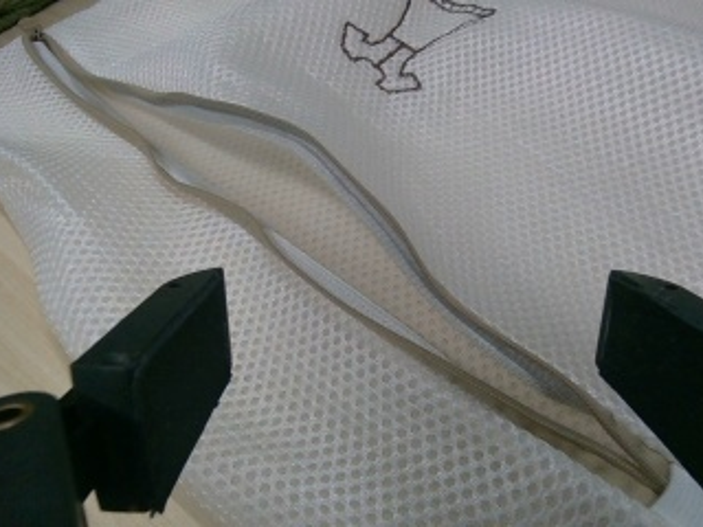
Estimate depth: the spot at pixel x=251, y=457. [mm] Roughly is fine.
Approximately 136 mm.
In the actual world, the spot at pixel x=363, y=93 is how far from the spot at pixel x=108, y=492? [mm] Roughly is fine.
Somewhere around 183 mm.
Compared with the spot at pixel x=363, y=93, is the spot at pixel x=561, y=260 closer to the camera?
yes
